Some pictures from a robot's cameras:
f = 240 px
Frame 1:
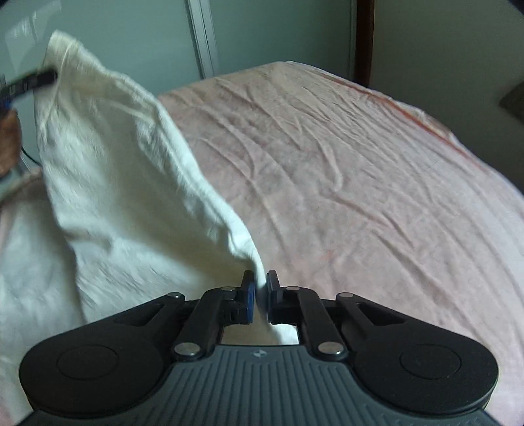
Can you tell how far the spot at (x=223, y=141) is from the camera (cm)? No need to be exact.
30 centimetres
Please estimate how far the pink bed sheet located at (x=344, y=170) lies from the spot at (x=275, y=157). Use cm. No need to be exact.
8 centimetres
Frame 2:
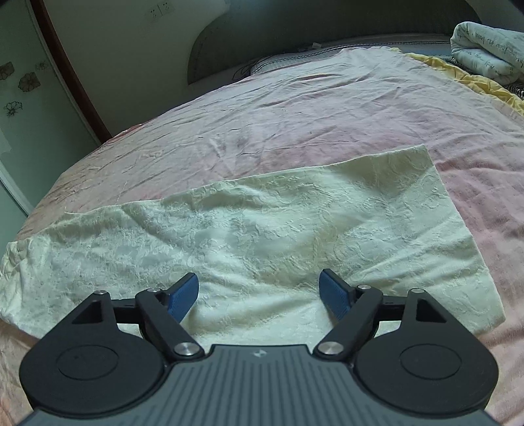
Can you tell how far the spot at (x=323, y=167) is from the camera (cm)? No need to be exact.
20 centimetres
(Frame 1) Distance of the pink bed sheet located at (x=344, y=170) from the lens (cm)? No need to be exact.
25 centimetres
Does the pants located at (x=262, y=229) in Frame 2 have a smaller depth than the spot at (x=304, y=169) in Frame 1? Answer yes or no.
yes
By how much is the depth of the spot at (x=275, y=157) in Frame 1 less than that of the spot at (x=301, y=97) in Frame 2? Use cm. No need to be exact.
10 centimetres
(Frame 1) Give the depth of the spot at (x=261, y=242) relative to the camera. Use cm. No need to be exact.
21 centimetres
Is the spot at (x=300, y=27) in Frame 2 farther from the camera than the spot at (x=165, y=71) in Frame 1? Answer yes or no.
yes
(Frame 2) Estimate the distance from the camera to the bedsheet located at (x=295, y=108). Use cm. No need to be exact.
34 centimetres
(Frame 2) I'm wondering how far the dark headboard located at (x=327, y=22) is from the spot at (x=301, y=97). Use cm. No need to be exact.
105 centimetres
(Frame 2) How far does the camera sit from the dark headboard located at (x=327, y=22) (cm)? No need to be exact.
94 centimetres
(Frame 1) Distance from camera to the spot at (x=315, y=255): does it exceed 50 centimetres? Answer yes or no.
no
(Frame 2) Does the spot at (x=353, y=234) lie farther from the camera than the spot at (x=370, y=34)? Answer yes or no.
no
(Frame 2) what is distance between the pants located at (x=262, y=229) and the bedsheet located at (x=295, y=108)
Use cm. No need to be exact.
24 centimetres
